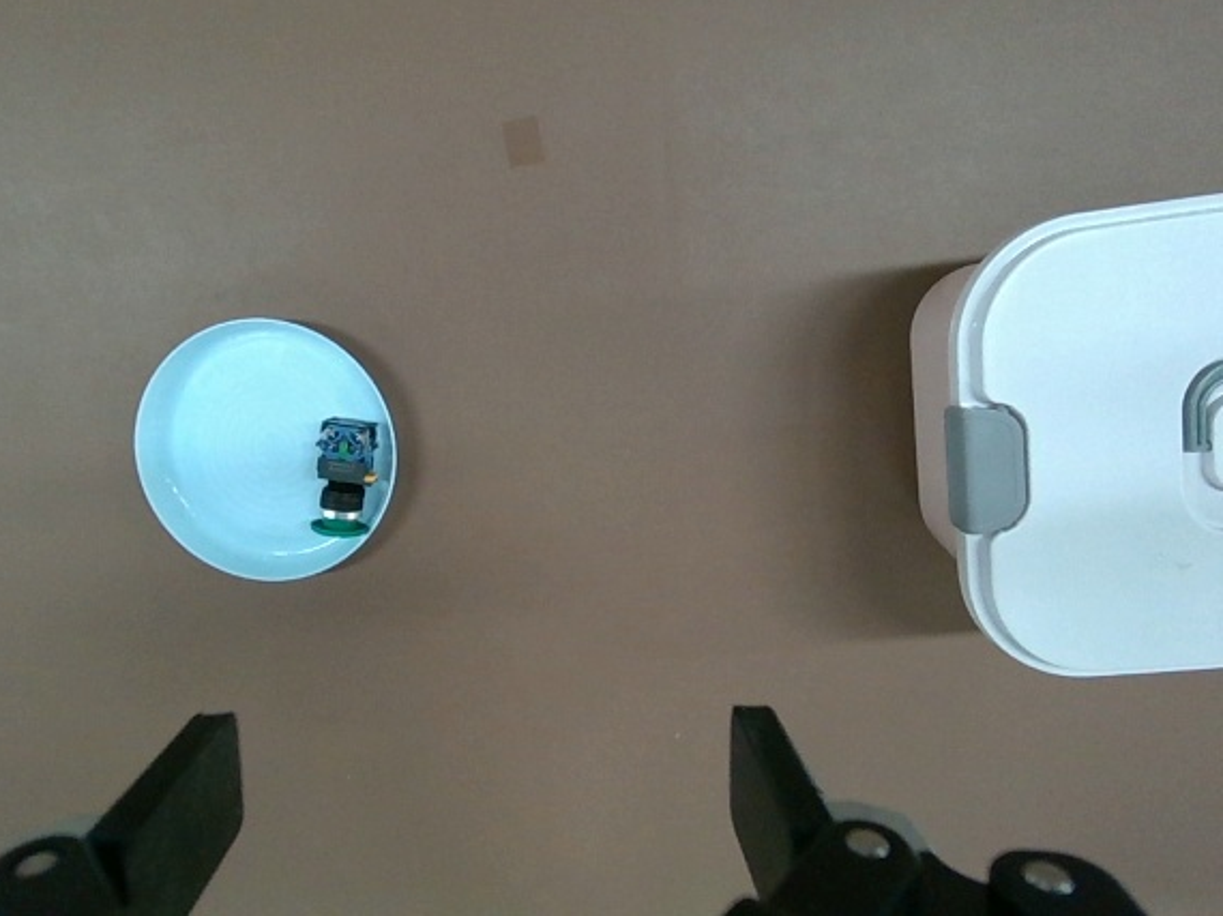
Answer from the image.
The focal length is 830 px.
If the photo were rotated 360 degrees, which side would the white box @ 1097,445 end up on, right or left? -> right
Should a planner that only sees the right half of the picture be able to grasp the light blue plate @ 224,421? -> no
When adding a border on one side to centre the white box @ 1097,445, which side gets the border, right or left? -> right
